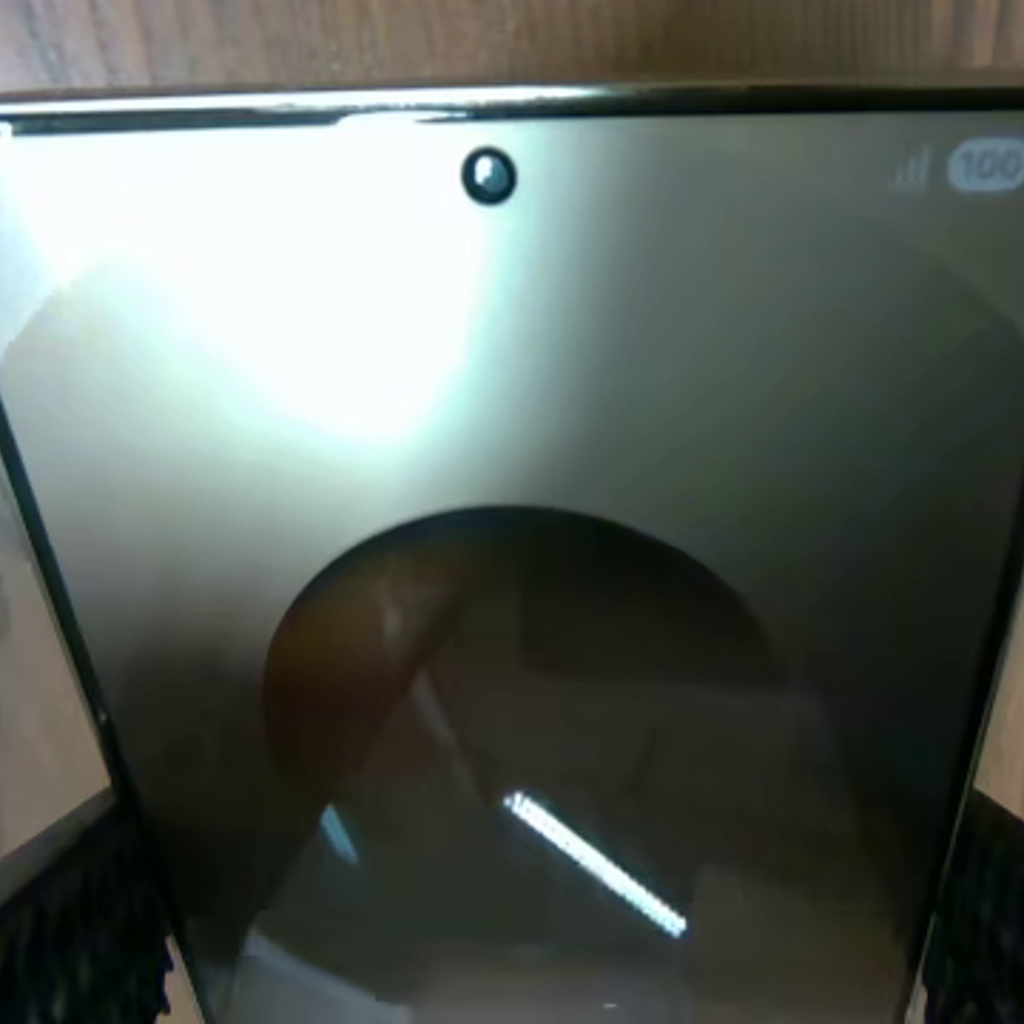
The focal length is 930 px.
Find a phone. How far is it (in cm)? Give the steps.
Position in the image: (521, 393)
Edges: (35, 553), (1022, 553)
Apparent span = 1022 − 35 = 987 px
Actual span ≈ 7.6 cm
Depth = focal length × actual span / apparent span = 930 × 7.6 / 987 = 7.2 cm
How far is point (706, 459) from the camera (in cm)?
6.7
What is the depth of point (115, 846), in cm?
7.9
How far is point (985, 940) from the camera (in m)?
0.081
